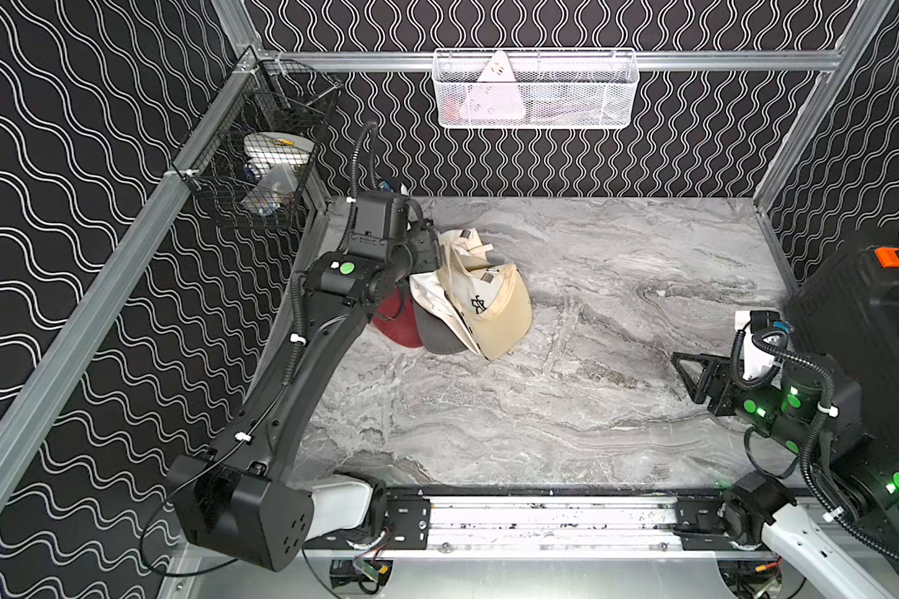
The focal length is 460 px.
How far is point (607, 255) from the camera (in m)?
1.121
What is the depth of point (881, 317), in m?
0.745
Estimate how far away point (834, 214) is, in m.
0.979
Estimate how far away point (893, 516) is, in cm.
44.5
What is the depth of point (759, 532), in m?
0.649
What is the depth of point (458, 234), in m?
1.002
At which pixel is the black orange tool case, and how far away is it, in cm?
(875, 298), 75.6 cm
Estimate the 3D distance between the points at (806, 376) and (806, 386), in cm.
1.5
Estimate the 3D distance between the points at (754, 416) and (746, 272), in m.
0.596
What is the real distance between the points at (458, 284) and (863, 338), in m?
0.719
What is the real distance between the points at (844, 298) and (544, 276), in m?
0.578
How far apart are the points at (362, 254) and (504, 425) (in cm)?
46.9
